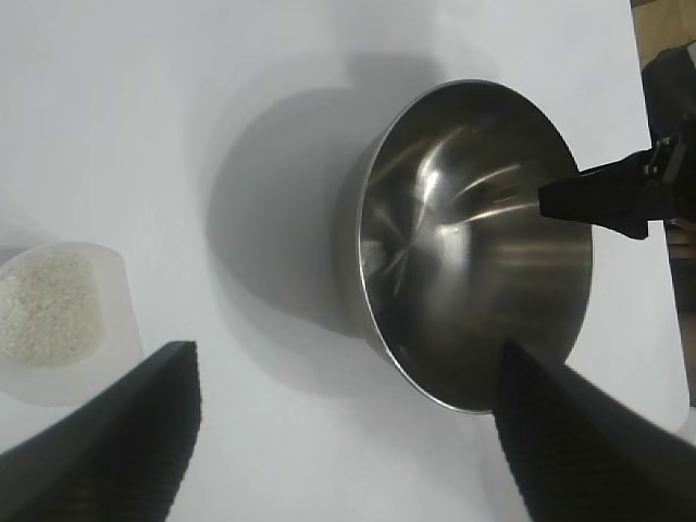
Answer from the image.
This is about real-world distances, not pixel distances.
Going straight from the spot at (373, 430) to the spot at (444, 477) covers four inches.
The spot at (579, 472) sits three inches from the camera.
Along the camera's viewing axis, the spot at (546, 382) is four inches out.
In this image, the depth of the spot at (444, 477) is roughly nineteen inches.
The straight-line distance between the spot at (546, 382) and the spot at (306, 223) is thirteen inches.
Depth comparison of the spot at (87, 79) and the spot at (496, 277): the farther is the spot at (496, 277).
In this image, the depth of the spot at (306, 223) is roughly sixteen inches.
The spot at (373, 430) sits seventeen inches from the camera.
